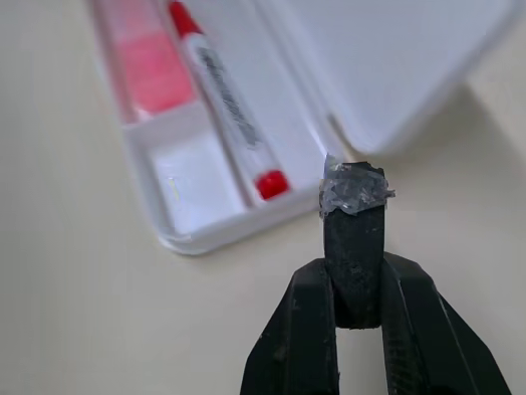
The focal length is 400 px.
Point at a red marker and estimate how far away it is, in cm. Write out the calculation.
Pixel: (244, 137)
Endpoints: (213, 104), (236, 91)
Apparent span = √((236 − 213)² + (104 − 91)²) = 26 px
Physical span ≈ 1.2 cm
Depth = focal length × physical span ÷ apparent span = 400 × 1.2 ÷ 26 = 18.5 cm
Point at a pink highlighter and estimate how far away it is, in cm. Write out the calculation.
Pixel: (157, 80)
Endpoints: (115, 55), (169, 37)
Apparent span = √((169 − 115)² + (55 − 37)²) = 57 px
Physical span ≈ 2.8 cm
Depth = focal length × physical span ÷ apparent span = 400 × 2.8 ÷ 57 = 19.6 cm
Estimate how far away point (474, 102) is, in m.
0.197
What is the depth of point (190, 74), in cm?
18.6
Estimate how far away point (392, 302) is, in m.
0.079
